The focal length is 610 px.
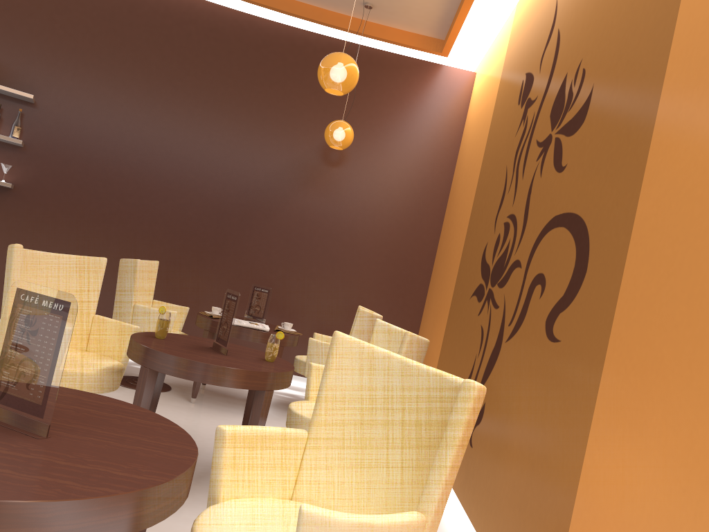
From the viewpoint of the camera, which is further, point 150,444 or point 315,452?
point 315,452

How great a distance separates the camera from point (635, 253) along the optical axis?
208 cm

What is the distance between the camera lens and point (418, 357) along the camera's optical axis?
321cm

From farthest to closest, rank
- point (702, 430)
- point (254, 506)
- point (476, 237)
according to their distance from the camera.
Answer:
point (476, 237)
point (254, 506)
point (702, 430)

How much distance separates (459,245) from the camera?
17.9 feet

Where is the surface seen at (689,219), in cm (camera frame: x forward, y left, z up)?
(179, -98, 13)

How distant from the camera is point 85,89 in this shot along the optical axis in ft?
20.4

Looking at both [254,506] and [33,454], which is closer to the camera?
[33,454]

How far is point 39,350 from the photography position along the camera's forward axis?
4.75ft

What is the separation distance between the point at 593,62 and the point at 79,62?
519cm

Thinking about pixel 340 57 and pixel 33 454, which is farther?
pixel 340 57

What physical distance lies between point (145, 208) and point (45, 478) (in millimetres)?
5558

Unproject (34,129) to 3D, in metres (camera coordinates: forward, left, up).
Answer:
(6.06, 3.16, 1.35)

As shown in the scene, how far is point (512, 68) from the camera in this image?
4.87 meters

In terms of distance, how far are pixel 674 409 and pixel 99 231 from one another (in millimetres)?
5865

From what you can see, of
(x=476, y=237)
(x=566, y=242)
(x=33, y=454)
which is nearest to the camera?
(x=33, y=454)

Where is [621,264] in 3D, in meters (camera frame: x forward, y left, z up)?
(2.16, -0.94, 0.01)

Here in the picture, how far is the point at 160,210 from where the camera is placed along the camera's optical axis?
647cm

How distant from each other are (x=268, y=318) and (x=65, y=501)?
218 inches

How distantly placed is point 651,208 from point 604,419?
716 mm

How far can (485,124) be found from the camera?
5.55 m

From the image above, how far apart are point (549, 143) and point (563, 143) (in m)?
0.26

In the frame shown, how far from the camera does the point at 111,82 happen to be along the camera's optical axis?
248 inches
